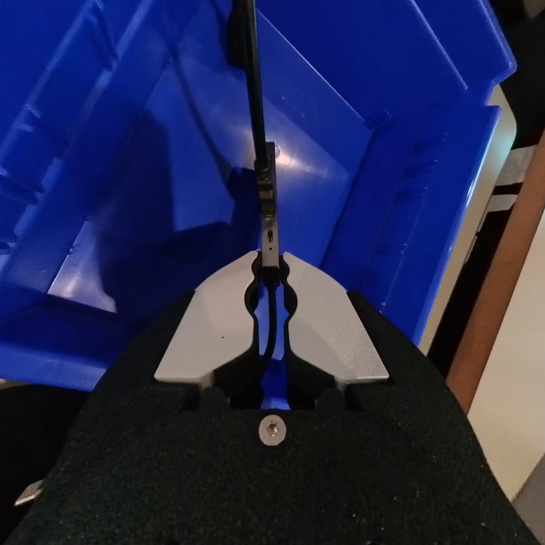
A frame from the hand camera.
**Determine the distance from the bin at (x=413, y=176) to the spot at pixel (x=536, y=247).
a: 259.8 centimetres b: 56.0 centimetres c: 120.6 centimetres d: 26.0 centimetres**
d

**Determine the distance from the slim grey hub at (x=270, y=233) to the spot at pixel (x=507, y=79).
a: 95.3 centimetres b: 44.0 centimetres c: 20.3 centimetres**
a

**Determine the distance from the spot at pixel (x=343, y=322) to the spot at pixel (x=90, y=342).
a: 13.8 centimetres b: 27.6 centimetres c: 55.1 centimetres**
a

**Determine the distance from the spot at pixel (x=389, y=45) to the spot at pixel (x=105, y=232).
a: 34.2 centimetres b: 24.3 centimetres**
b

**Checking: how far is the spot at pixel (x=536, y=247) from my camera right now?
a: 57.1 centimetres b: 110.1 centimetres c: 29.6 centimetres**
c

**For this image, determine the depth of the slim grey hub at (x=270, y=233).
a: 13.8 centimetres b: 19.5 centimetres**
a

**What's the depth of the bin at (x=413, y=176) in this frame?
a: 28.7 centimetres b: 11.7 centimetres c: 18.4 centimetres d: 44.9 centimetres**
c

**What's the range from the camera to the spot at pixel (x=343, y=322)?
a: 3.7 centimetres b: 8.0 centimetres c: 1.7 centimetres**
b

